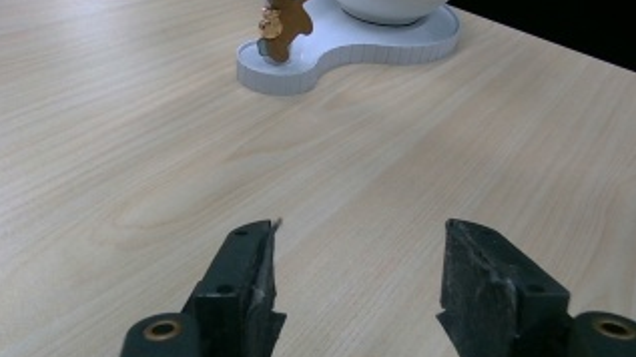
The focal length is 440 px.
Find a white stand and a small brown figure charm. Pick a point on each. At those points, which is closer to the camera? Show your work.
White stand: pixel (348, 41), depth ≈ 34.3 cm
Small brown figure charm: pixel (287, 21), depth ≈ 28.5 cm
Depths: 28.5 < 34.3
Closer to the camera: small brown figure charm
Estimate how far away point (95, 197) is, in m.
0.212
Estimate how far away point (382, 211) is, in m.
0.231
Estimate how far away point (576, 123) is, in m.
0.324
